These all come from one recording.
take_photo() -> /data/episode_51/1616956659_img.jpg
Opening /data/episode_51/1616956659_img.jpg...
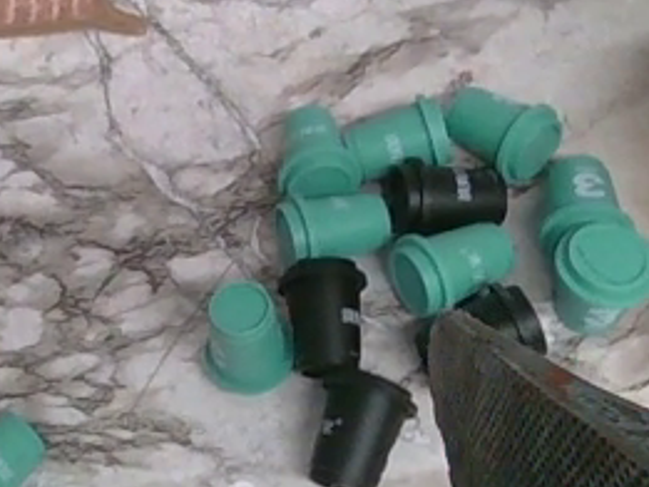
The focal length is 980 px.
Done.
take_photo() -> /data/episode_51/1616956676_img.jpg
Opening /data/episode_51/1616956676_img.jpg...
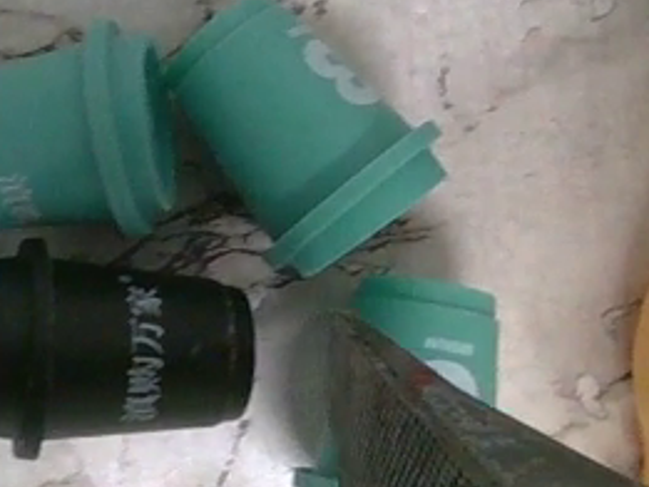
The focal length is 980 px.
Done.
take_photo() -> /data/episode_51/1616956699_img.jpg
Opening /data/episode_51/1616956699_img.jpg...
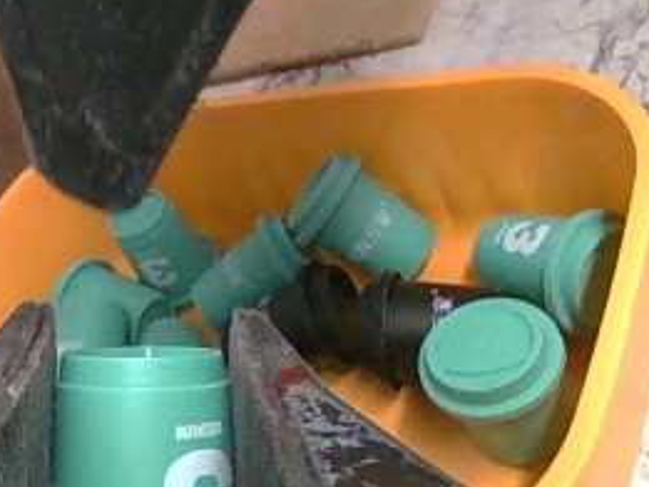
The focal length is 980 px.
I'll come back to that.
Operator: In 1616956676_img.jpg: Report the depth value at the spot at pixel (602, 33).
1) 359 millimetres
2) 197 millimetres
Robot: 2) 197 millimetres
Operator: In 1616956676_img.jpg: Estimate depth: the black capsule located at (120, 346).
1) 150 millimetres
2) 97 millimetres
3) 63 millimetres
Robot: 1) 150 millimetres
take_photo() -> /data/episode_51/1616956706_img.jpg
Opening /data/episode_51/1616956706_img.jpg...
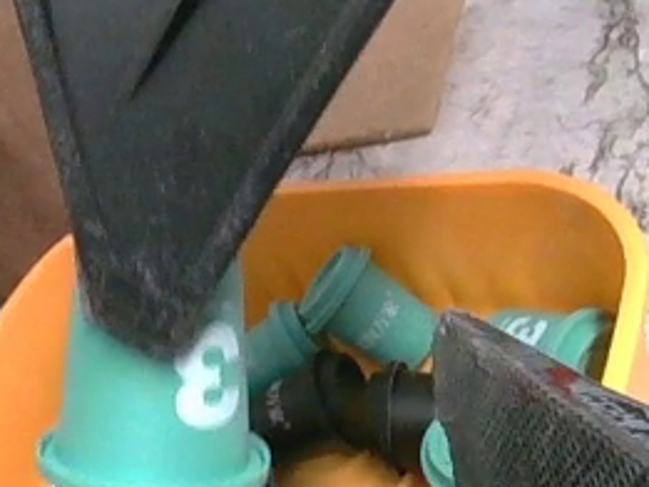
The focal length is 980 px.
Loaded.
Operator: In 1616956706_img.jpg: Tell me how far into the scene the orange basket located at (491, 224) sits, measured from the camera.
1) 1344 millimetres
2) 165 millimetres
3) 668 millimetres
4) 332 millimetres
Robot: 4) 332 millimetres
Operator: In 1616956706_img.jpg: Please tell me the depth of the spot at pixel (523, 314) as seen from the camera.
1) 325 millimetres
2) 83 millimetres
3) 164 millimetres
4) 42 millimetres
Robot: 1) 325 millimetres
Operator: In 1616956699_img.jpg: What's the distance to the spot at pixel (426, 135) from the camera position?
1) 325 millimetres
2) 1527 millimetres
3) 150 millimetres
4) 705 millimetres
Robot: 1) 325 millimetres
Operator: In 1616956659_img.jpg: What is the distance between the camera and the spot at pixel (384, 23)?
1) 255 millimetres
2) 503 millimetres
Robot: 2) 503 millimetres
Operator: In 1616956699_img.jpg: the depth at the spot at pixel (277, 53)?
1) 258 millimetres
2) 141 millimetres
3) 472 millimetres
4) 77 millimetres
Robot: 3) 472 millimetres
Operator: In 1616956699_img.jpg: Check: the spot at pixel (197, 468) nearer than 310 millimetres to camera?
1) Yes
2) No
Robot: 1) Yes
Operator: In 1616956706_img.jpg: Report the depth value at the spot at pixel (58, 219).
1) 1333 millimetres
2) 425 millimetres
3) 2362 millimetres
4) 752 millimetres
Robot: 2) 425 millimetres
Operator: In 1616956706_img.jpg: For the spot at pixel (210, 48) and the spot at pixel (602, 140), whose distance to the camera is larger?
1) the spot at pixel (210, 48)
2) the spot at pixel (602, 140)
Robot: 2) the spot at pixel (602, 140)
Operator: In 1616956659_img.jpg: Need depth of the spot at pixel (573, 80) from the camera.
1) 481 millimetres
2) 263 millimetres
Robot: 1) 481 millimetres
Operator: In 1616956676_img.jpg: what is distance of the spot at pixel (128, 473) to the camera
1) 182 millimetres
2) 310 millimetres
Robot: 1) 182 millimetres
